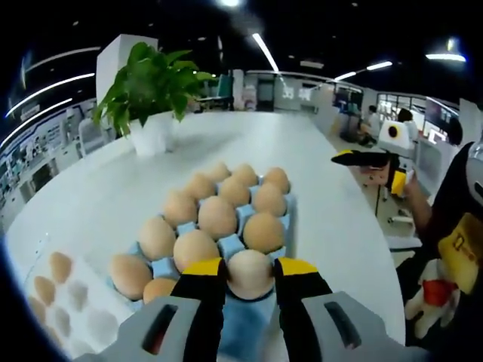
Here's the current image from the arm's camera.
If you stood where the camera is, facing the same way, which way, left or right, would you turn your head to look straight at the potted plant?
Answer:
left
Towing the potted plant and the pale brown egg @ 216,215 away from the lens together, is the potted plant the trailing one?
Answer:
no
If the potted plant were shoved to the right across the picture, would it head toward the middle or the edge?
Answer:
the middle
